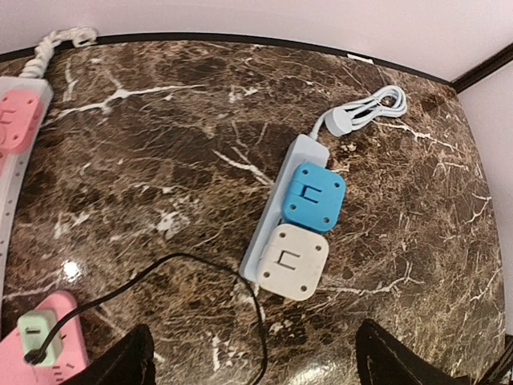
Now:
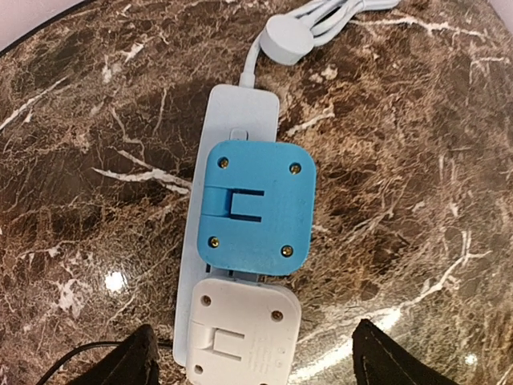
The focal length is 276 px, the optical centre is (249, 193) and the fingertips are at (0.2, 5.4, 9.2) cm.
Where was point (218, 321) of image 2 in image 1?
[286, 246]
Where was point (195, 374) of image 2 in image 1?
[264, 278]
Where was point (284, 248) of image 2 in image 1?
[325, 218]
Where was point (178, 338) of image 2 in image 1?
[250, 260]
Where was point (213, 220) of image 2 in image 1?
[294, 196]
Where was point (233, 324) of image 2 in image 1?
[295, 249]
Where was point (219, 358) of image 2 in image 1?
[281, 268]
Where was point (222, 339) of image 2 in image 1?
[286, 257]
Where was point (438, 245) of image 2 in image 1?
[390, 262]
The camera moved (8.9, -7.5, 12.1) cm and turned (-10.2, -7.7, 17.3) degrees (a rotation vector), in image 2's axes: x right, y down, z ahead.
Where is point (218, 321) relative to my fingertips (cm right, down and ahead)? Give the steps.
In image 1: (286, 246)
Lens distortion: large, but it mostly cancels out here
With the camera's turn undone = (286, 246) rotated by (10.2, 7.7, -17.3) degrees = (330, 179)
Parallax in y = 179 - 321 = -142 px
Pixels from centre = 179 - 193 = -14 px
Depth = (focal length · move down - pixels from centre · move ahead) / parallax = (276 · (-7.5) - (-14) · 12.1) / (-142) = (-2070 - (-169.4)) / (-142) = -1900.6 / (-142) = 13.4 cm
Right of the camera ≈ -1.6 cm
Down from the camera ≈ 6.7 cm
From the fingertips = (right, down, depth) - fingertips = (-1.6, 6.7, 13.4) - (0.2, 5.4, 9.2) = (-1.8, 1.3, 4.2) cm
Is that point where the fingertips would close? no
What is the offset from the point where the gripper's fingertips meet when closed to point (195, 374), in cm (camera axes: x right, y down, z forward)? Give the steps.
In image 1: (264, 278)
Lens distortion: too large to triangulate
Depth ≈ 12.2 cm
Right of the camera ≈ -2.8 cm
Down from the camera ≈ 9.6 cm
From the fingertips = (right, down, depth) - fingertips = (-2.8, 9.6, 12.2) - (0.2, 5.4, 9.2) = (-3.0, 4.2, 3.0) cm
Is that point where the fingertips would close? no
